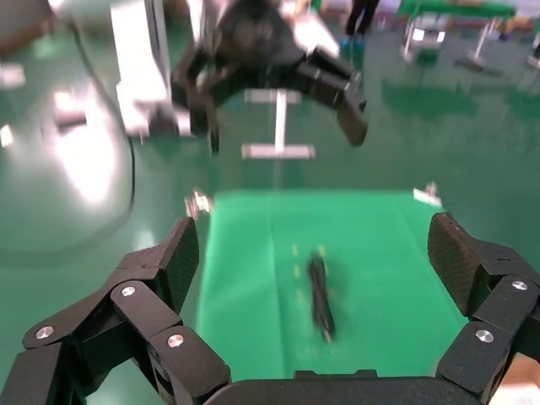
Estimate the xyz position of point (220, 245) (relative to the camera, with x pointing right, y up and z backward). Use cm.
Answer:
(-10.8, -9.4, -81.9)

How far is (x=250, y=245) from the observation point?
81.7cm

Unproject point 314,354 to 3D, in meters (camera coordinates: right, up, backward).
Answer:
(0.075, -0.255, -0.608)

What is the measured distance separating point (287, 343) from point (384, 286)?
0.764ft

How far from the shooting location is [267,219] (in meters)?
0.889

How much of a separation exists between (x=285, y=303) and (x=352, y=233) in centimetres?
25.8

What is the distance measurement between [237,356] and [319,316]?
0.161 metres

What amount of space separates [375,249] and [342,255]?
79 mm

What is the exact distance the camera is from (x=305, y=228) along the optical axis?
0.869 m

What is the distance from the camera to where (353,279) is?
738 mm

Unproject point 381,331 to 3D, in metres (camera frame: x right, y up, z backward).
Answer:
(0.198, -0.228, -0.637)

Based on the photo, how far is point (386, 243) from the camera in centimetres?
82.4

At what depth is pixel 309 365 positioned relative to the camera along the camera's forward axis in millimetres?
593

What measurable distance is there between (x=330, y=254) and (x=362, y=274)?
85 mm

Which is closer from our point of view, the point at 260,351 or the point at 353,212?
the point at 260,351

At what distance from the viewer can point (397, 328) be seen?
64.1cm

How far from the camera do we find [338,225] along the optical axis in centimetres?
87.8

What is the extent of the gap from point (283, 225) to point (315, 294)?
0.721 ft

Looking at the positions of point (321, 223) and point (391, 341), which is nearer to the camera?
point (391, 341)

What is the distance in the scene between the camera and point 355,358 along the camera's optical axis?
0.600 m

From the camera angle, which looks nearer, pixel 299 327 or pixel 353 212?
pixel 299 327
